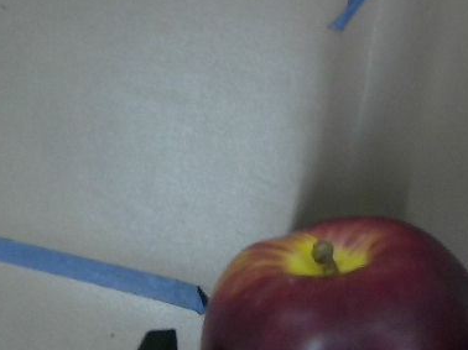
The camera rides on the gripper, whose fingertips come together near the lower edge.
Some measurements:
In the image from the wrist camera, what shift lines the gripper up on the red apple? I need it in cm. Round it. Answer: 0 to the right; 2 up
